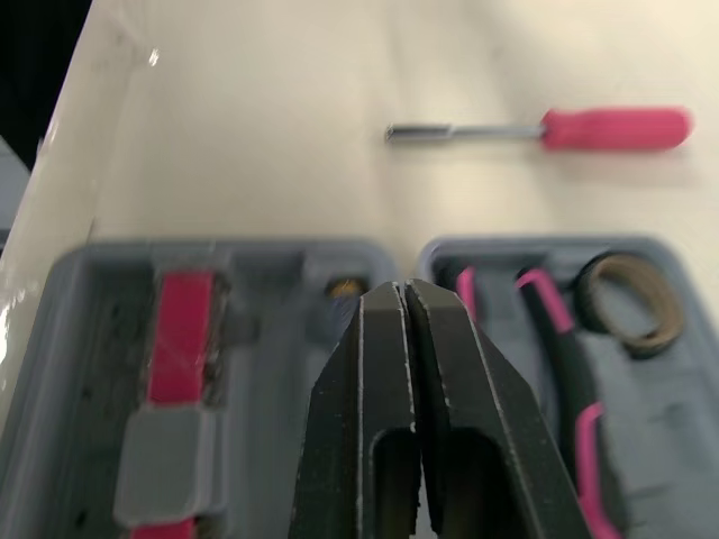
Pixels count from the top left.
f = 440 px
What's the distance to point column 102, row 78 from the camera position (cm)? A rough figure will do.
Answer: Roughly 23 centimeters.
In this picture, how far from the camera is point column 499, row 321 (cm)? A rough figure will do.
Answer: I'd say 16 centimeters.
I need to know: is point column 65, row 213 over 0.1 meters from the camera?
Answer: yes
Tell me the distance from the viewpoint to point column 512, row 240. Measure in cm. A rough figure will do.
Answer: About 18 centimeters from the camera.
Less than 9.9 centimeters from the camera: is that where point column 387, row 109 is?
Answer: no
